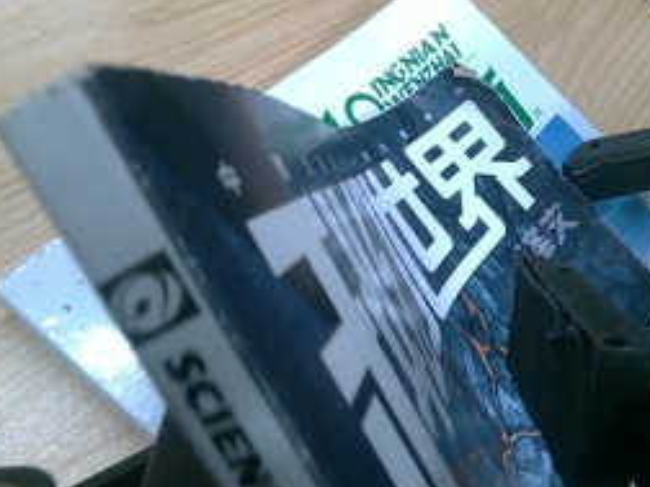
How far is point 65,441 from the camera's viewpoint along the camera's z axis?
5.19 inches

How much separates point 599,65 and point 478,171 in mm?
148

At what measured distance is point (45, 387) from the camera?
13.6cm

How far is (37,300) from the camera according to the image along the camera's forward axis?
0.416 ft

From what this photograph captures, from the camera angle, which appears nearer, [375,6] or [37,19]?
[37,19]

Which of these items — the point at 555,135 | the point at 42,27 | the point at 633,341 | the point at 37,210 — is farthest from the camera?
the point at 555,135

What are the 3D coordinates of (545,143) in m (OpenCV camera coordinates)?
(0.082, -0.037, 0.204)

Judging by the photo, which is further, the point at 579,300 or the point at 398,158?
the point at 398,158

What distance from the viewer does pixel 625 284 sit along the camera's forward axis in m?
0.176

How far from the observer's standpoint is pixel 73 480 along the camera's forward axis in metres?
0.129

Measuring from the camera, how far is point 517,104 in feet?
0.674

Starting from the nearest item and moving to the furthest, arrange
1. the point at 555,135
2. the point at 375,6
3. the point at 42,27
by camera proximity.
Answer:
1. the point at 42,27
2. the point at 555,135
3. the point at 375,6

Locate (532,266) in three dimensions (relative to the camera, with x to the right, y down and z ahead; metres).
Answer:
(0.036, 0.004, 0.094)

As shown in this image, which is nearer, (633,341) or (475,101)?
(633,341)

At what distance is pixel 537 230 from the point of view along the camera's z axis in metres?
0.175

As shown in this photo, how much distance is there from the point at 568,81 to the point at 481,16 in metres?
0.075

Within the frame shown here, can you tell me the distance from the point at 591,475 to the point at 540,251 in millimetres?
107

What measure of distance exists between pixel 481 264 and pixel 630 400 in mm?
93

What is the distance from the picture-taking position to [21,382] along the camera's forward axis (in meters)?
0.135

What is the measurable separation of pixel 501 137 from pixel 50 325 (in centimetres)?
14.6

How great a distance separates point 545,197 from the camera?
0.598 feet

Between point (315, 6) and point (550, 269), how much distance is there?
0.549ft

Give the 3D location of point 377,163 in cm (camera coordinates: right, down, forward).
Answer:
(1.6, -2.3, 16.5)
